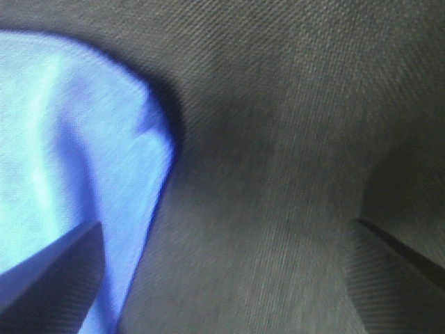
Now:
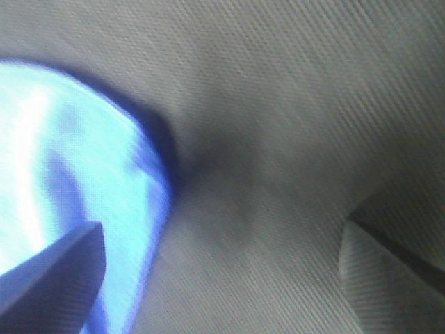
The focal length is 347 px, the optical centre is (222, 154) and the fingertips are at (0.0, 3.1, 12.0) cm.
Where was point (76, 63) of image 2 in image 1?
[85, 34]
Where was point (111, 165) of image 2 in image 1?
[119, 131]
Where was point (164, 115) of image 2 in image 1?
[171, 82]
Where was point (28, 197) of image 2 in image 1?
[38, 163]
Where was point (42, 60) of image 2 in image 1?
[52, 31]
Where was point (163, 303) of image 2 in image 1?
[163, 258]
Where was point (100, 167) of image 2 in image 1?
[107, 133]
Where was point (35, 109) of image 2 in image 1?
[45, 79]
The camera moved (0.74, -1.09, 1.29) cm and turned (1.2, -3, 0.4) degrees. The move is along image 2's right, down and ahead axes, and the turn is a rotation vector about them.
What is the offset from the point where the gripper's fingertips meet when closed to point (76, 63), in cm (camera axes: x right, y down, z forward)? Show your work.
Match in image 1: (85, 34)
Lens distortion: small
Corrected for the turn = (85, 34) rotated by (-1.2, 3, -0.4) degrees = (106, 45)
Disparity in x = 106 − 76 = 30 px
Pixels from centre = 106 − 222 = -116 px
Depth = (focal length × move right − pixels from centre × move ahead) / disparity = (347 × 0.74 − (-116) × 1.29) / 30 = (256.78 − (-149.64)) / 30 = 406.42 / 30 = 13.5 cm
Right of the camera = (x − centre x) × depth / focal length = (76 − 222) × 13.5 / 347 = -5.7 cm
Down from the camera = (y − centre y) × depth / focal length = (63 − 154) × 13.5 / 347 = -3.5 cm
Offset = (right, down, depth) − fingertips = (-5.7, -3.5, 13.5) − (0.0, 3.1, 12.0) = (-5.7, -6.6, 1.5) cm
Would closing now pinch that exact spot? no
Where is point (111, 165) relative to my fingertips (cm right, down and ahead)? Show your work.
Match in image 1: (119, 131)
Lens distortion: small
Corrected for the turn = (119, 131) rotated by (-1.2, 3, -0.4) degrees = (138, 139)
Disparity in x = 138 − 111 = 27 px
Pixels from centre = 138 − 222 = -84 px
Depth = (focal length × move right − pixels from centre × move ahead) / disparity = (347 × 0.74 − (-84) × 1.29) / 27 = (256.78 − (-108.36)) / 27 = 365.14 / 27 = 13.5 cm
Right of the camera = (x − centre x) × depth / focal length = (111 − 222) × 13.5 / 347 = -4.3 cm
Down from the camera = (y − centre y) × depth / focal length = (165 − 154) × 13.5 / 347 = 0.4 cm
Offset = (right, down, depth) − fingertips = (-4.3, 0.4, 13.5) − (0.0, 3.1, 12.0) = (-4.3, -2.7, 1.5) cm
Would closing now pinch that exact spot? no
